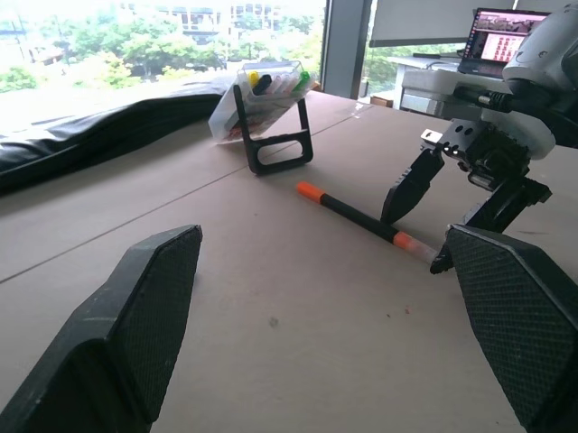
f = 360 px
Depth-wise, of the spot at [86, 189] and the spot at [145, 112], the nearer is the spot at [86, 189].
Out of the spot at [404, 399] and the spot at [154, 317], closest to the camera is the spot at [154, 317].
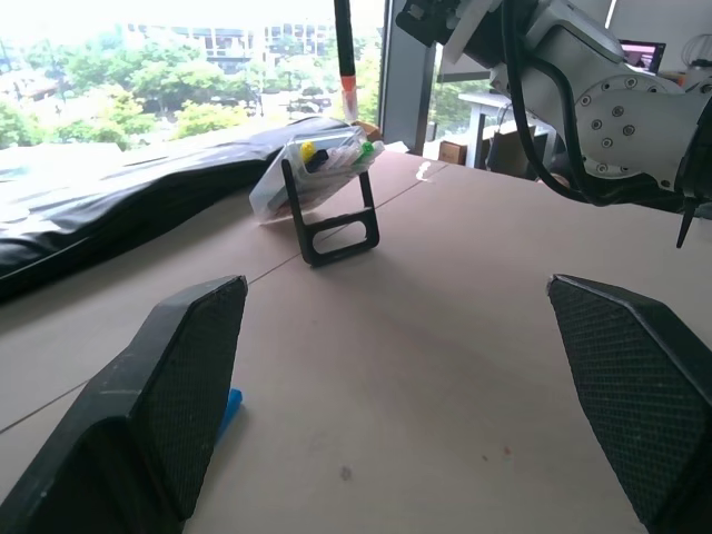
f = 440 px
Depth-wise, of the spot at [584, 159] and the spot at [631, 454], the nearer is the spot at [631, 454].
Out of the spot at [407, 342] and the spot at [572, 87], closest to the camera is the spot at [572, 87].
